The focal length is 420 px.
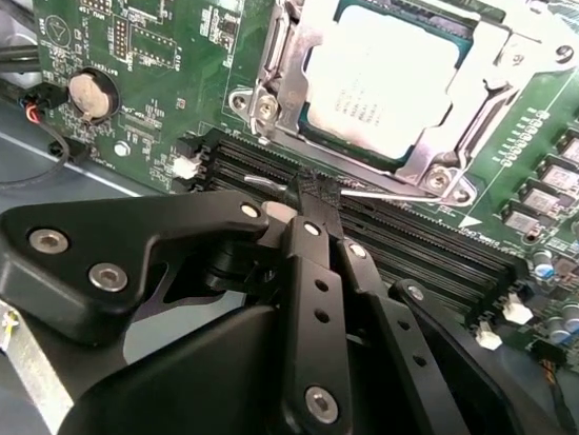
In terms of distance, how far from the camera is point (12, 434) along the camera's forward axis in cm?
11.8

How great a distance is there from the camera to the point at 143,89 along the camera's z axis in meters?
0.177

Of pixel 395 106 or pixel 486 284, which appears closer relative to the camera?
pixel 395 106

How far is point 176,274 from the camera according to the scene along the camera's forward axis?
0.324 ft

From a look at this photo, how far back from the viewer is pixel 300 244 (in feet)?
0.353

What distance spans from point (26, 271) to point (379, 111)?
118 mm

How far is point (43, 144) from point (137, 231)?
165 mm

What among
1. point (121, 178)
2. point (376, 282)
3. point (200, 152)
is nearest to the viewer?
point (376, 282)

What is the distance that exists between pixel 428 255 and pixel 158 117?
0.435 feet

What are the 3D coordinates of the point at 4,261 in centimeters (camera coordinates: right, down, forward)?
(-4.5, 0.7, 6.4)

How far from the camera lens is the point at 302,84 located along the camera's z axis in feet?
0.489

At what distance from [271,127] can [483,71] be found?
7.6cm

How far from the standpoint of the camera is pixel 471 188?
6.25 inches

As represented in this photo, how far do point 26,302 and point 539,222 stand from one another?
6.56 inches

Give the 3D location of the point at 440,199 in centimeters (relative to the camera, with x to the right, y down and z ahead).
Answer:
(5.8, -0.7, 16.4)

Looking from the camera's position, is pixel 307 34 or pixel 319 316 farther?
pixel 307 34

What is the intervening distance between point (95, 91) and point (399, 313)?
6.13 inches

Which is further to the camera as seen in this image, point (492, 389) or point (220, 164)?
point (220, 164)

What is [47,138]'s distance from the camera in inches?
8.46

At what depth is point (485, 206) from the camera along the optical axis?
0.163 metres

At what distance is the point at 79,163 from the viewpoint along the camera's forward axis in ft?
0.681

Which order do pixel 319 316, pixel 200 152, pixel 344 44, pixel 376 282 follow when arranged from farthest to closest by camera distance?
1. pixel 200 152
2. pixel 344 44
3. pixel 376 282
4. pixel 319 316

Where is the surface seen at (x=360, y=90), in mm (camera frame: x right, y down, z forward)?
(24, -43, 143)
